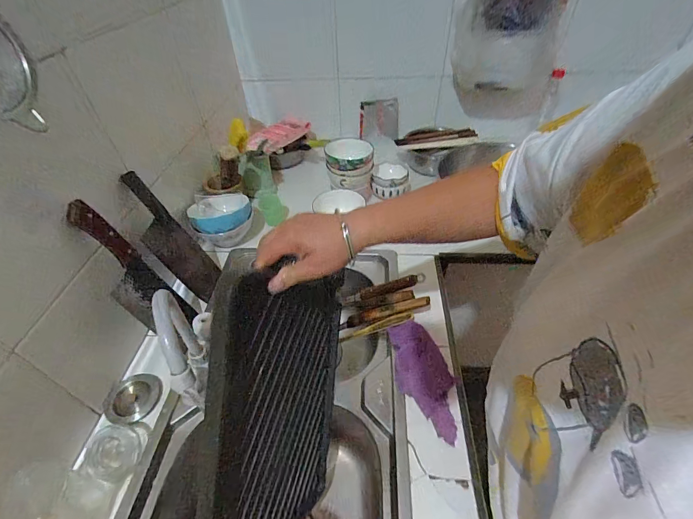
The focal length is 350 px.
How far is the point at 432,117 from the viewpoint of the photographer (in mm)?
1231

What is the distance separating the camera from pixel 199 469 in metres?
0.561

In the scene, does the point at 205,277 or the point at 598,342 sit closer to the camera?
the point at 598,342

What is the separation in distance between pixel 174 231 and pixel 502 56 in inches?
37.13

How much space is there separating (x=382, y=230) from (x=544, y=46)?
0.893 meters

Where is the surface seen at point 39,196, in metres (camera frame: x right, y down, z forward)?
(-0.421, -0.086, 0.476)

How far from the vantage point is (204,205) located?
2.623 feet

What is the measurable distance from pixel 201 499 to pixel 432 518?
0.352 metres

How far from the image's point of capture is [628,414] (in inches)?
7.37

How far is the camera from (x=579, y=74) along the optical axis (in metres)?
1.020

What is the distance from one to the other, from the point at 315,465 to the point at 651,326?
0.561m

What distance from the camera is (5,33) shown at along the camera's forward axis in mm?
373

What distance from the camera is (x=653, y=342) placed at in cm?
19.3

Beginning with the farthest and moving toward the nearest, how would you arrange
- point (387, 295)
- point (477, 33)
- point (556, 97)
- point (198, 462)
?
point (556, 97) > point (477, 33) > point (387, 295) > point (198, 462)

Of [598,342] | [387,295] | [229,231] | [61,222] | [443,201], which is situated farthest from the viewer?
[229,231]

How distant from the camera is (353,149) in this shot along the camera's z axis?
930 mm

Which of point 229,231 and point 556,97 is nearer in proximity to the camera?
point 229,231

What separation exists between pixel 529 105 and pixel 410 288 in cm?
81.4

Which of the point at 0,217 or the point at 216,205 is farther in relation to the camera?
the point at 216,205

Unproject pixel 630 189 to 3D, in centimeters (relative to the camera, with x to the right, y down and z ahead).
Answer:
(19.4, -4.8, 23.7)

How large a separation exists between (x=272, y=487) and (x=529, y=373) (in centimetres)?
49.6

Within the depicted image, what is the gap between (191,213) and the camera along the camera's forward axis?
79.1 cm

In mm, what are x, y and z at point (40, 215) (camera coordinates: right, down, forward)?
(-429, -61, 486)
